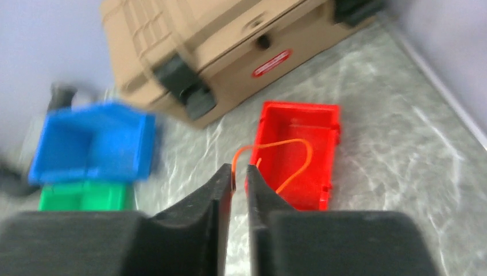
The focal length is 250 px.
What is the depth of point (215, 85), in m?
0.417
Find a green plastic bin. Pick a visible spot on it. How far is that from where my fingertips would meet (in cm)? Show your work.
Where the fingertips would meet: pixel (238, 168), depth ~ 14.9 cm
Green plastic bin: pixel (68, 198), depth ~ 56.8 cm
Forward = object depth - fingertip depth = 56.8 - 14.9 = 41.9 cm
Right of the fingertips ~ -40.8 cm
Down from the fingertips ~ 12.4 cm
Distance = sqrt(forward**2 + right**2 + down**2) = sqrt(41.9**2 + (-40.8)**2 + 12.4**2) = 59.8 cm
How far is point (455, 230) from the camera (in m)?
0.331
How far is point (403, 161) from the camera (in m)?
0.378
